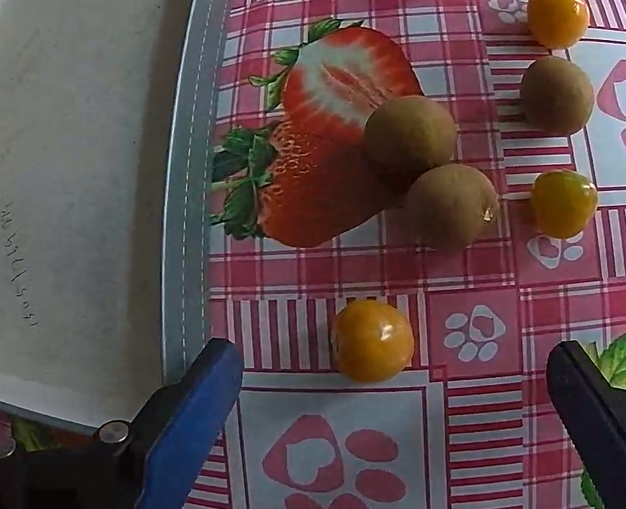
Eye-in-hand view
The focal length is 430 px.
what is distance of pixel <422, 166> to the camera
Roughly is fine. 120 millimeters.
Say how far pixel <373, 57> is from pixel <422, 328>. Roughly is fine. 97 millimeters.
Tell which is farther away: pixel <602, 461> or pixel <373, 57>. Pixel <373, 57>.
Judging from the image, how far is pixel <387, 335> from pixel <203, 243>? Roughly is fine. 68 millimeters.
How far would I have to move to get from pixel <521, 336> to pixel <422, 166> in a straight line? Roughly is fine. 62 millimeters.
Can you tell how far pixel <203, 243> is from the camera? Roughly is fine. 142 millimeters.
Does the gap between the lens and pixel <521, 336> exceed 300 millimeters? Nope.
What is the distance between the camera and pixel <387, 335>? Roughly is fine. 114 millimeters.
